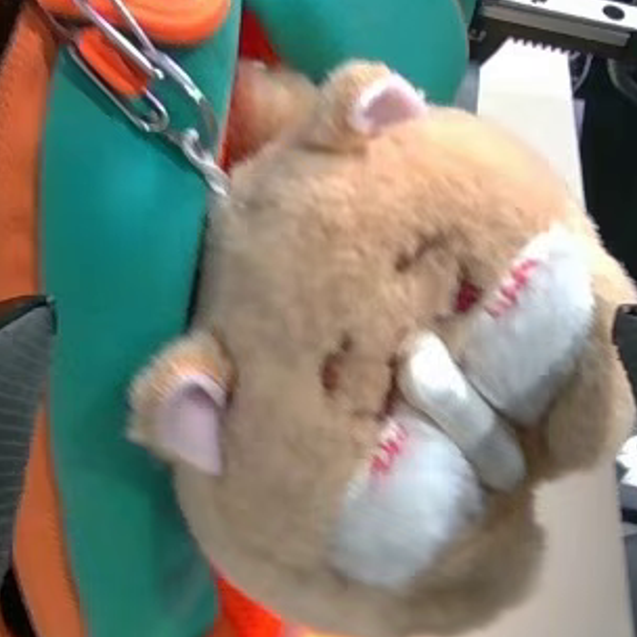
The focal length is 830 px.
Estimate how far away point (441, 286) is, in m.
0.113
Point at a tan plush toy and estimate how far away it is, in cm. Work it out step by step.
Pixel: (394, 363)
Opposite edges: (307, 625), (480, 120)
Apparent span = √((480 − 307)² + (625 − 120)²) = 534 px
True span ≈ 7.8 cm
Depth = focal length × true span / apparent span = 830 × 7.8 / 534 = 12.1 cm
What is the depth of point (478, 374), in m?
0.114
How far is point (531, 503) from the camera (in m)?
0.121
